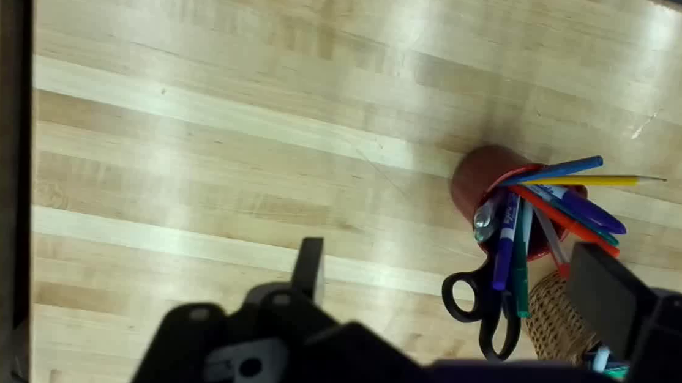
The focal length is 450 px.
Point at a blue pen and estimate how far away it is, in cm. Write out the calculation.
Pixel: (557, 170)
Edges: (502, 182), (603, 161)
Size in pixels = sqrt((603 - 502)**2 + (182 - 161)**2) = 103 px
Physical size ~ 7.4 cm
Depth = focal length * physical size / size in pixels = 450 * 7.4 / 103 = 32.3 cm
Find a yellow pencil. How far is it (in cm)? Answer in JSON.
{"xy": [595, 179], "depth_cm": 34.5}
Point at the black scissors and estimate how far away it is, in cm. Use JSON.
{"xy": [494, 300], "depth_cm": 33.8}
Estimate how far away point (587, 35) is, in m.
0.405
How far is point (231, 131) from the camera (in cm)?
39.2
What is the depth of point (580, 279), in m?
0.153
